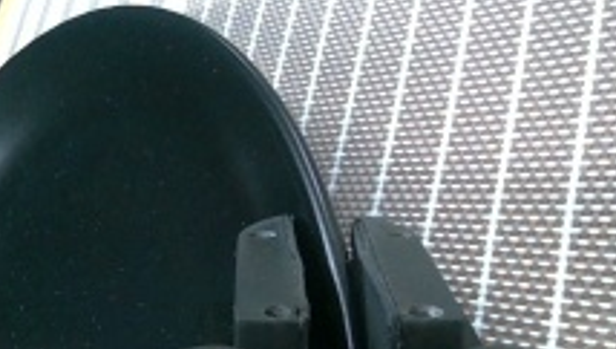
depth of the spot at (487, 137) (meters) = 0.12
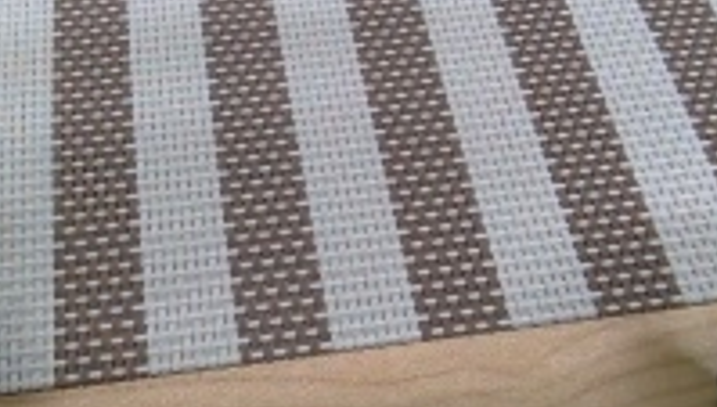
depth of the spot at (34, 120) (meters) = 0.11
